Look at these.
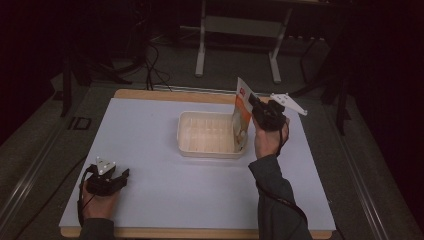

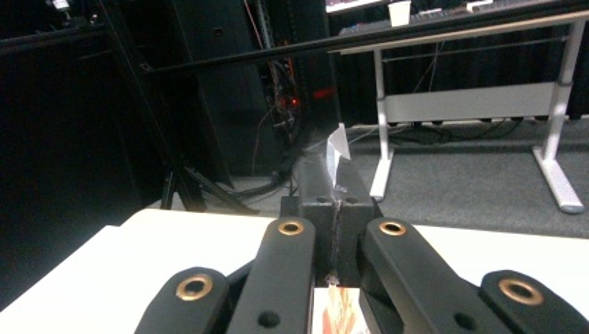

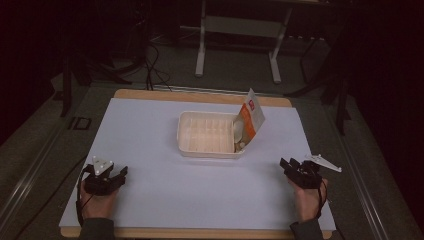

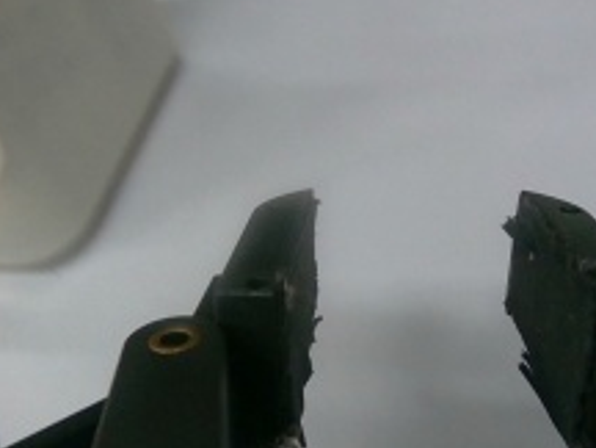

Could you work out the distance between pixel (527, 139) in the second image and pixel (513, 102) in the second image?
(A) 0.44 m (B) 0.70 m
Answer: A
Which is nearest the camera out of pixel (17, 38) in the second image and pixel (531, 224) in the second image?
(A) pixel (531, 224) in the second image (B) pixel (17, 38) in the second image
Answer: B
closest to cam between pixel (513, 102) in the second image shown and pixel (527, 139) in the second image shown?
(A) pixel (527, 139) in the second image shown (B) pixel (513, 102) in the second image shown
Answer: B
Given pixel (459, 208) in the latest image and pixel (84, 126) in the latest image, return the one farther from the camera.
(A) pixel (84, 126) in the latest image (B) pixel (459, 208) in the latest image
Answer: A
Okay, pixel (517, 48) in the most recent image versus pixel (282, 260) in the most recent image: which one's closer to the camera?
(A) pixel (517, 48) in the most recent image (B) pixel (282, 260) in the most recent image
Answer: B
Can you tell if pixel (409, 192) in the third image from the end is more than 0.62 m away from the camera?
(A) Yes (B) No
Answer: A
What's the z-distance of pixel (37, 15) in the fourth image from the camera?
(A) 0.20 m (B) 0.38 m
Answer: A
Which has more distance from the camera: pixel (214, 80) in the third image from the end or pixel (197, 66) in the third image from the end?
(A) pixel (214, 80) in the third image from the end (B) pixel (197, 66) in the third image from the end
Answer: A
